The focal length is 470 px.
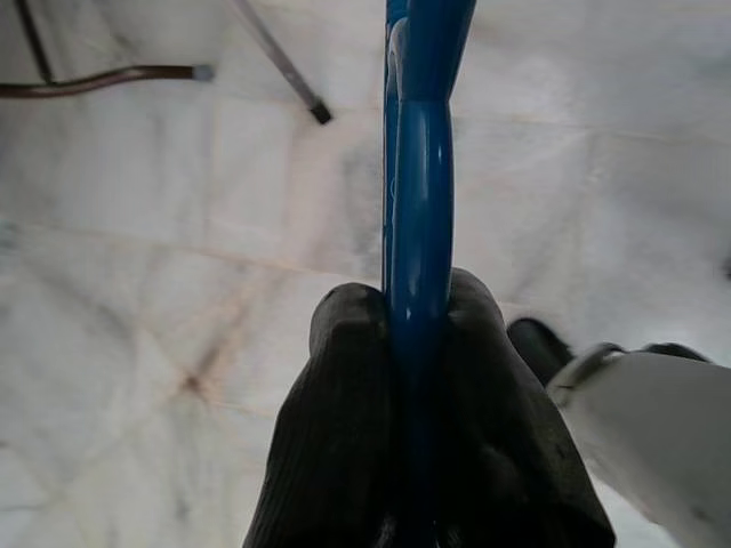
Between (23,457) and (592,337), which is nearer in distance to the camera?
(592,337)

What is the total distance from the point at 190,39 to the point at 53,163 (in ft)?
1.164

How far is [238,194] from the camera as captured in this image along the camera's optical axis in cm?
76.0

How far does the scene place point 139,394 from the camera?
0.810 m

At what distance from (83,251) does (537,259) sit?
30.87 inches

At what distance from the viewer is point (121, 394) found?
821 millimetres

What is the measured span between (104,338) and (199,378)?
0.695ft

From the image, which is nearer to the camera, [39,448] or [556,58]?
[556,58]

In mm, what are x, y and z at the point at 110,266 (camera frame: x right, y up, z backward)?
(-467, 12, -833)

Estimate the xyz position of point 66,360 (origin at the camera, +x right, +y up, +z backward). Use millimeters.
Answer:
(-561, -162, -856)

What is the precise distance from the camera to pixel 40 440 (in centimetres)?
87.0

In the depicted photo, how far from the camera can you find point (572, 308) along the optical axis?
601 mm

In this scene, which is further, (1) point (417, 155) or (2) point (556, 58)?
(2) point (556, 58)

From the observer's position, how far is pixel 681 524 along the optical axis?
0.181 m

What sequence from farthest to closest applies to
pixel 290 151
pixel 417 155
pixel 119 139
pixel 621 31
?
pixel 119 139 → pixel 290 151 → pixel 621 31 → pixel 417 155

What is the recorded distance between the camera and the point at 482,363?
0.214 ft

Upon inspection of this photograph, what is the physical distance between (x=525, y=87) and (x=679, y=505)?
1.850ft

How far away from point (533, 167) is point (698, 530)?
512mm

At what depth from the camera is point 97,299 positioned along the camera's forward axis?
0.839 m

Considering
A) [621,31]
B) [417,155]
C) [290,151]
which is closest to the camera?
[417,155]

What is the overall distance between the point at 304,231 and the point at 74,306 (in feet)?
1.585

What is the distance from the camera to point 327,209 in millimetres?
701

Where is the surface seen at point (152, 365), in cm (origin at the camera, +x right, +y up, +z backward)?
(-37.6, -16.1, -80.3)
